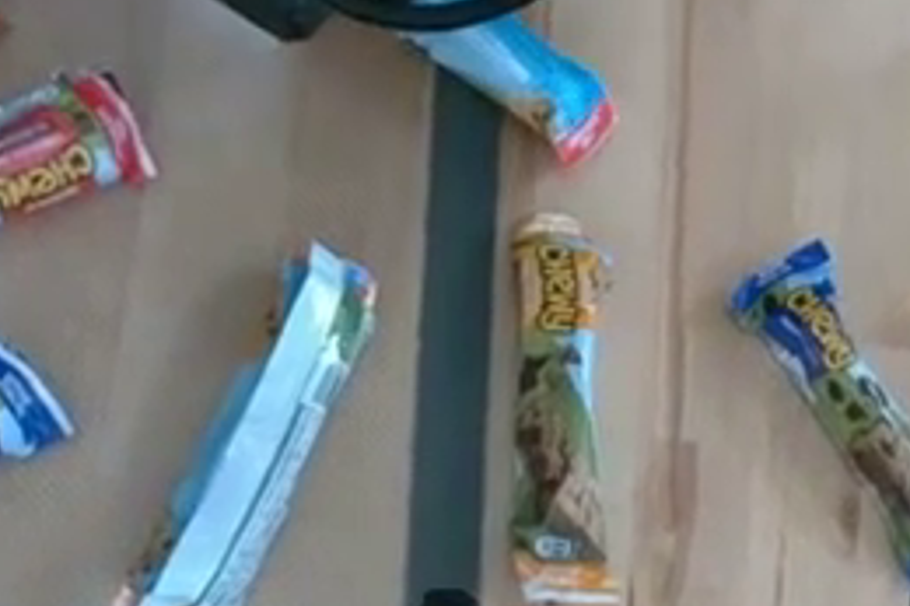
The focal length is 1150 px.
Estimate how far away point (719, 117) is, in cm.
43.8
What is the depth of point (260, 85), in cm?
38.8
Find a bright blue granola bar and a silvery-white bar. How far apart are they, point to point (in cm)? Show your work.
Bright blue granola bar: at (519, 71), depth ≈ 39.0 cm
Silvery-white bar: at (253, 439), depth ≈ 34.2 cm
Offset across the image ≈ 14.8 cm
Depth offset = 39.0 - 34.2 = 4.8 cm
Straight-line distance = sqrt(offset across the image^2 + depth offset^2) = sqrt(14.8^2 + 4.8^2) = 15.6 cm
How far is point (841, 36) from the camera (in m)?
0.46
